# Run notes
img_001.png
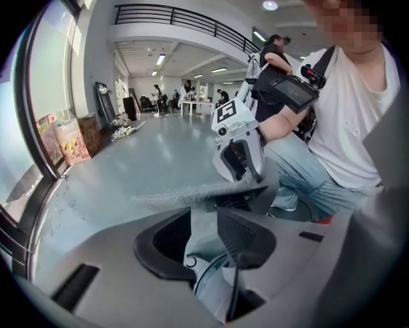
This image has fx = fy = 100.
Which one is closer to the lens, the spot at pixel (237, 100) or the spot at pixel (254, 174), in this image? the spot at pixel (254, 174)
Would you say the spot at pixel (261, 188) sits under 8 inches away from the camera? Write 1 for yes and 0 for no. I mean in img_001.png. 1
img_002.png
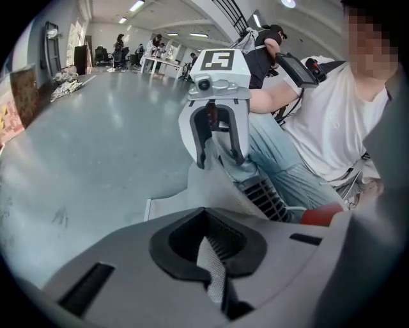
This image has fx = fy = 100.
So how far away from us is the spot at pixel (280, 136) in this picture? 11.3 inches
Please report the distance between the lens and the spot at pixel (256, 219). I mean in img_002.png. 2.7 inches
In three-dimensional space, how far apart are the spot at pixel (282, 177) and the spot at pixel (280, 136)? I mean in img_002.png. 6.3 inches
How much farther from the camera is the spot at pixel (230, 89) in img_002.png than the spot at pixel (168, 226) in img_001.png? 1.8 inches
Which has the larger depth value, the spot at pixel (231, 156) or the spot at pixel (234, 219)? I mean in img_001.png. the spot at pixel (231, 156)
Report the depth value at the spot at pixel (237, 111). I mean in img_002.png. 4.6 inches
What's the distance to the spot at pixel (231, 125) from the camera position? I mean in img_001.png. 7.1 inches
